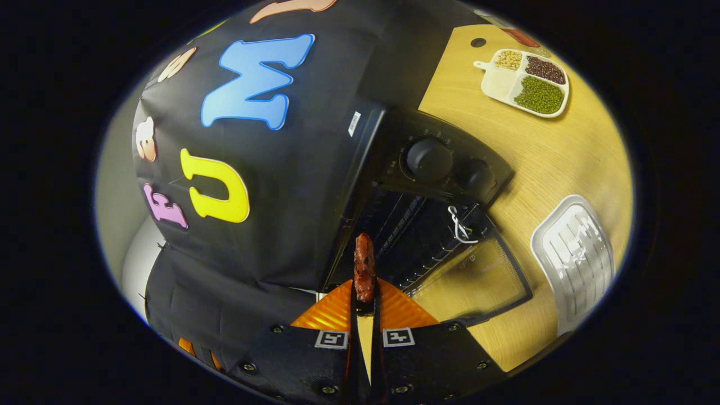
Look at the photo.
Input: Camera-to-point column 410, row 235 range in centimetres?
Output: approx. 28.4 cm
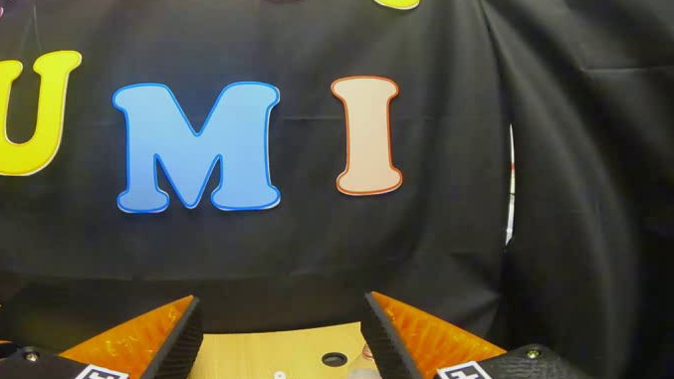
Input: Camera-to-point column 327, row 188 range in centimetres?
Output: approx. 67.1 cm
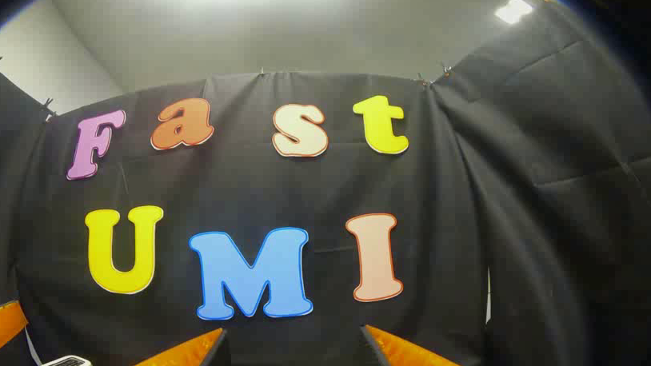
Input: Camera-to-point column 186, row 192 range in centimetres?
Output: approx. 69.2 cm
